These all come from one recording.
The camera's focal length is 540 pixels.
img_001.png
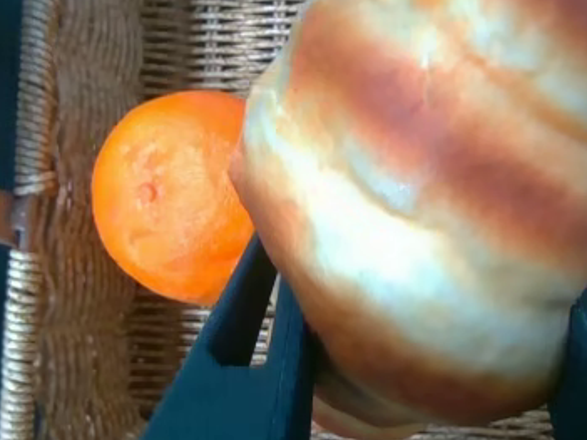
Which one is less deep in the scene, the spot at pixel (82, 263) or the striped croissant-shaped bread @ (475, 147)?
The striped croissant-shaped bread @ (475, 147)
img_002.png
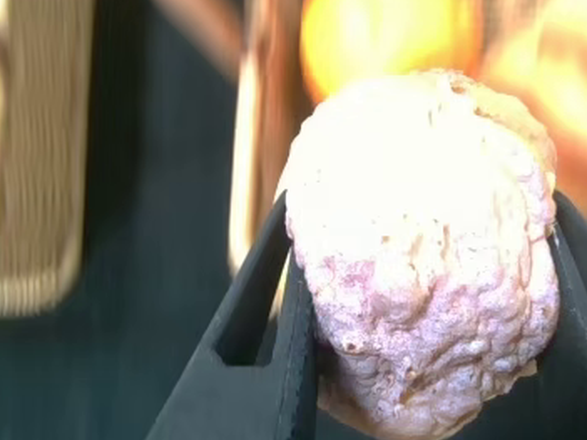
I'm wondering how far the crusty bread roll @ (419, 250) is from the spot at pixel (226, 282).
Around 0.195 meters
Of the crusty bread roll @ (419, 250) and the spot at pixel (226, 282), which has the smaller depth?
The crusty bread roll @ (419, 250)
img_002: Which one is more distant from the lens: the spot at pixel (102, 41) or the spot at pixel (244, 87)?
The spot at pixel (102, 41)
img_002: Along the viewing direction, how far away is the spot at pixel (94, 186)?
Around 0.281 meters
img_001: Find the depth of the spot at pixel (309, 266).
Around 0.080 meters
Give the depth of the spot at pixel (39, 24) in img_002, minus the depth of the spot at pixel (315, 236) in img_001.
0.164 meters
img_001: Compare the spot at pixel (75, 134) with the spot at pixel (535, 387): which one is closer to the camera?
The spot at pixel (535, 387)
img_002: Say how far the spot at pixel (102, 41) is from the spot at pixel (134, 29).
Around 0.017 meters
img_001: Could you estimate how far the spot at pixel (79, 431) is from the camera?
Around 0.193 meters
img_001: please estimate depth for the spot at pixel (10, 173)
Around 0.259 meters
